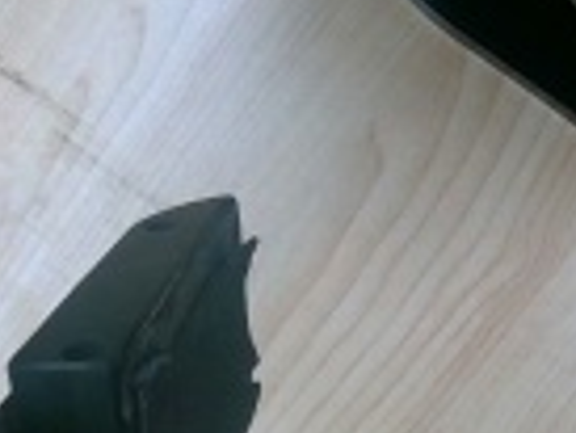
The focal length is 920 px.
Input: Along the viewing direction, how far away is pixel x=468, y=174, in millimeters?
Output: The z-distance from the camera to pixel x=468, y=174 is 327 mm.
Input: Who is nearer to the camera, pixel x=149, y=35 or pixel x=52, y=426?
Output: Comparing pixel x=149, y=35 with pixel x=52, y=426, the nearer to the camera is pixel x=52, y=426.
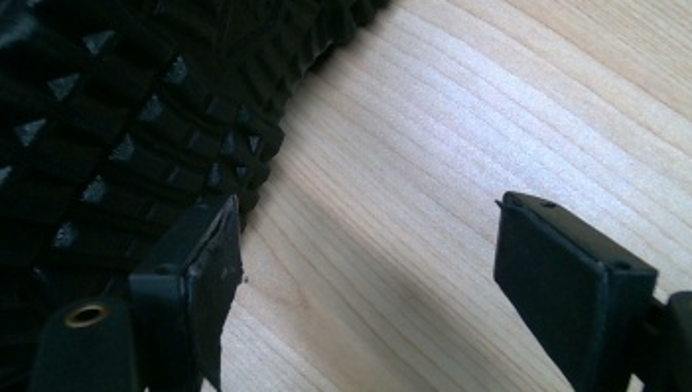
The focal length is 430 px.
Input: Along the viewing direction, how far away is pixel x=600, y=282, in millimeters?
Output: The z-distance from the camera to pixel x=600, y=282 is 67 mm.
Input: Who is nearer to the camera, pixel x=622, y=176 or pixel x=259, y=97?
Output: Comparing pixel x=622, y=176 with pixel x=259, y=97, the nearer to the camera is pixel x=259, y=97.
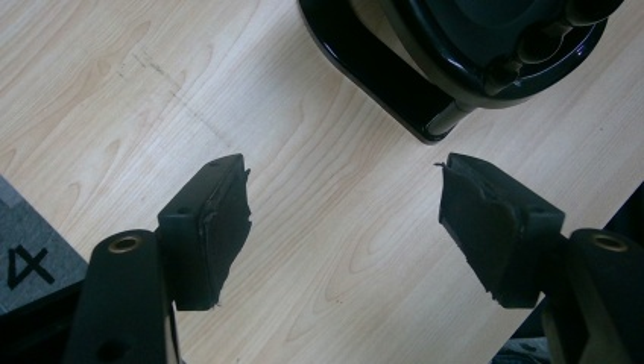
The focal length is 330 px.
Input: Along the viewing direction, how far away is pixel x=236, y=122, in millimeters?
Output: The z-distance from the camera to pixel x=236, y=122 is 288 mm.
Input: Who is nearer to the camera, pixel x=90, y=229 or pixel x=204, y=176?
Output: Comparing pixel x=90, y=229 with pixel x=204, y=176, the nearer to the camera is pixel x=204, y=176.
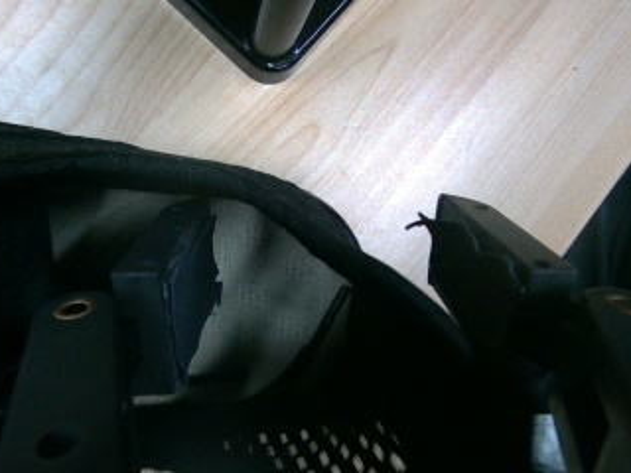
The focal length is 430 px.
Input: Along the viewing direction, how far away is pixel x=539, y=257, in millimeters?
Output: The z-distance from the camera to pixel x=539, y=257 is 80 mm.
Input: Who is nearer to the camera, pixel x=318, y=66 or pixel x=263, y=28?
Output: Comparing pixel x=318, y=66 with pixel x=263, y=28, the nearer to the camera is pixel x=263, y=28.
